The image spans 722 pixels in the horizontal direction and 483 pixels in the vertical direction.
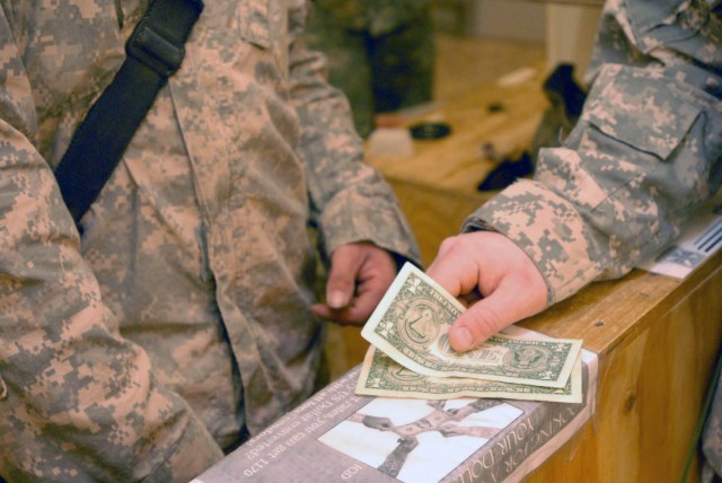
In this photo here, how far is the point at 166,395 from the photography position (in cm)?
92

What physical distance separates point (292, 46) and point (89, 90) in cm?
42

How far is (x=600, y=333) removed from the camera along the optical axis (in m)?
0.90

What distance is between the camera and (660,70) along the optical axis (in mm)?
1095

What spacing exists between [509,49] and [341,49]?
2.93 metres

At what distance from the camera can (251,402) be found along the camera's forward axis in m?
1.15

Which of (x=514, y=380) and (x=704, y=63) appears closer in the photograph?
(x=514, y=380)

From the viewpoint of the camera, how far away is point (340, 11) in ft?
7.38

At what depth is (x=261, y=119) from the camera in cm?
108

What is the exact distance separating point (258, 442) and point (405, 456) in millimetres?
138

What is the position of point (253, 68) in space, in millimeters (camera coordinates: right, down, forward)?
(-143, -229, 1085)

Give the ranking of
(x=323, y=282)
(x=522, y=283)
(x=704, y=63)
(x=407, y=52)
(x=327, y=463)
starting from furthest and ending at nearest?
(x=407, y=52) → (x=323, y=282) → (x=704, y=63) → (x=522, y=283) → (x=327, y=463)

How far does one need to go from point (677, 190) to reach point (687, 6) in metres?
0.26

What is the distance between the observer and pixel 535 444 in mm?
775

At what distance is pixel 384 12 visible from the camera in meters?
2.35

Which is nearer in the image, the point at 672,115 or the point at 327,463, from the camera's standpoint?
the point at 327,463

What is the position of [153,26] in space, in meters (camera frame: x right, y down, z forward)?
(-0.25, -0.26, 0.97)

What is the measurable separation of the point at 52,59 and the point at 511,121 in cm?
158

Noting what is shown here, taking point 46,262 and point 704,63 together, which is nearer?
point 46,262

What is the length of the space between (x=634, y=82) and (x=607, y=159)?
0.13 metres

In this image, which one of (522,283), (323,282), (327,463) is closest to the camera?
(327,463)

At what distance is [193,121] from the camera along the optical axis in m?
1.02

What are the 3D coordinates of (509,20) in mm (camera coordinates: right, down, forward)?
(934, -1388, 5156)
